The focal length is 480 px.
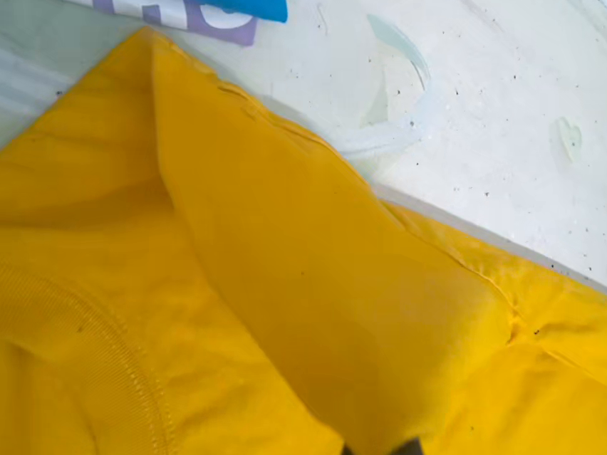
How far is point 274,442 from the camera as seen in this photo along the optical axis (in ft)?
0.693

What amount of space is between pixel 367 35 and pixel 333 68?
35 millimetres

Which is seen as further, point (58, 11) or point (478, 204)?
point (478, 204)

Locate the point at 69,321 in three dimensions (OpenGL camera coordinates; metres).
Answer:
(-0.074, -0.027, -0.177)

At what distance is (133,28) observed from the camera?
206 mm

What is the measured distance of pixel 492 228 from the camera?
11.83 inches

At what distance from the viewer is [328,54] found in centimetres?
25.2

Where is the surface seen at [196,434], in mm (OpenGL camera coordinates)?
(-37, -70, -197)

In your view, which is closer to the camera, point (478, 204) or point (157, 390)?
point (157, 390)

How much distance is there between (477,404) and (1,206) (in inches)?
9.53

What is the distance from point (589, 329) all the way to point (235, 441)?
0.254 meters

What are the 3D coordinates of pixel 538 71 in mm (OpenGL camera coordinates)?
(191, 118, -353)

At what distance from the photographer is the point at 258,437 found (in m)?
0.208

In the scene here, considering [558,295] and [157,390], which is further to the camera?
[558,295]

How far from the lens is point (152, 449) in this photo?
19.0cm

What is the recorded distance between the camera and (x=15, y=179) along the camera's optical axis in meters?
0.178

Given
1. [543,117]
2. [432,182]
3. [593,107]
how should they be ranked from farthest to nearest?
[593,107] → [543,117] → [432,182]

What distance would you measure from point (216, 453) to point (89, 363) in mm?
57

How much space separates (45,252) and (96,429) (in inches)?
2.27

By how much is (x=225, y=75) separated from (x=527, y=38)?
0.261 metres

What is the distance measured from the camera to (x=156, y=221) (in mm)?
196

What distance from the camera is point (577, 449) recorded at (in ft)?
1.026

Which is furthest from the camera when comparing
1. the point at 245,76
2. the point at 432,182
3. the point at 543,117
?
the point at 543,117
